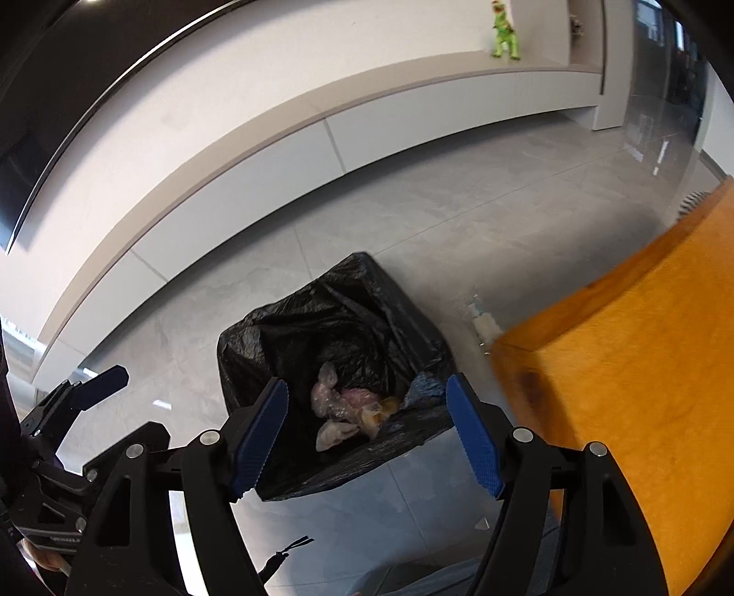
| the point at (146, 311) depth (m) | 0.972 |
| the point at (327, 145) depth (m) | 0.618 |
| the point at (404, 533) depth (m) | 0.428 |
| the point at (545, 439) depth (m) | 0.108 |
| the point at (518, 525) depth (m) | 0.042 |
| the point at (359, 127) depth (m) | 0.605 |
